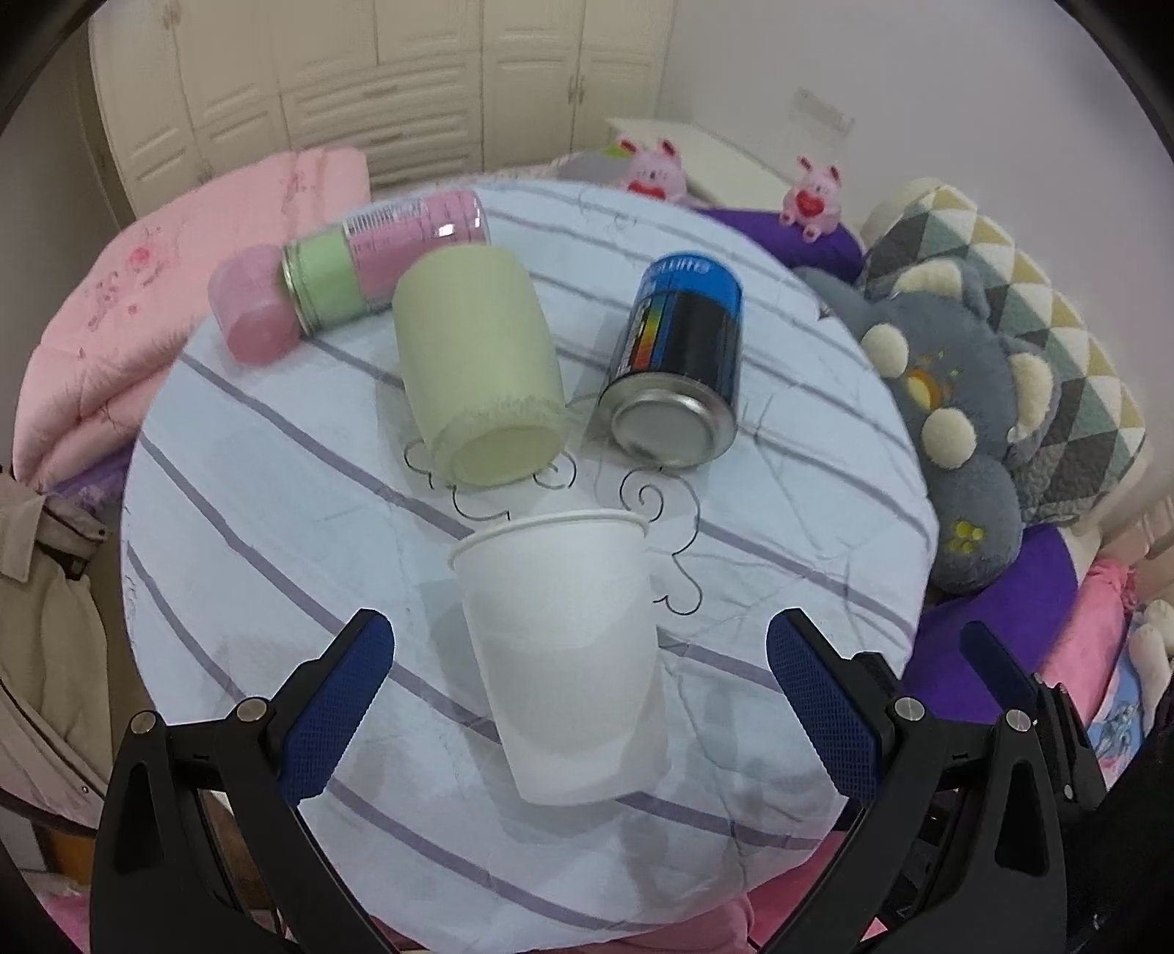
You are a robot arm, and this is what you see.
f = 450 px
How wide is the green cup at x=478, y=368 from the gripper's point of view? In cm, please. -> The green cup at x=478, y=368 measures 7.0 cm across.
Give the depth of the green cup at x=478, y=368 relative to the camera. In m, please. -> In this image, the depth of the green cup at x=478, y=368 is roughly 0.172 m.
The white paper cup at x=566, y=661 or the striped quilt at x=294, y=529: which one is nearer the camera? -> Of the white paper cup at x=566, y=661 and the striped quilt at x=294, y=529, the shallower in depth is the white paper cup.
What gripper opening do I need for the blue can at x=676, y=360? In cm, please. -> A grasp on the blue can at x=676, y=360 requires a jaw opening of about 5.6 cm.
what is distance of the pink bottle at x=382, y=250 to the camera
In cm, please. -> From where the picture was taken, the pink bottle at x=382, y=250 is about 22.6 cm away.
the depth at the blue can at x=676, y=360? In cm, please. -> From the lens, the blue can at x=676, y=360 is about 18.1 cm away.
